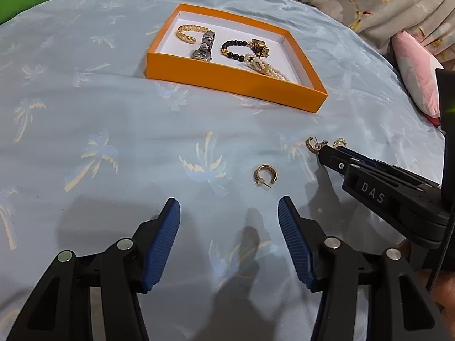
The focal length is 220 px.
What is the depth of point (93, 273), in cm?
6.0
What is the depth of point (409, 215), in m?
0.081
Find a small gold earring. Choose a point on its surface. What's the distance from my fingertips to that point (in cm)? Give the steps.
Where the fingertips would meet: pixel (227, 200), depth: about 13.1 cm
Small gold earring: pixel (270, 168), depth: about 17.7 cm
Forward = object depth - fingertip depth = 17.7 - 13.1 = 4.6 cm
Right of the fingertips: about 3.5 cm
Down from the fingertips: about -1.4 cm
Straight-line distance = sqrt(forward^2 + right^2 + down^2) = sqrt(4.6^2 + 3.5^2 + (-1.4)^2) = 5.9 cm
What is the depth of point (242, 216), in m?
0.144
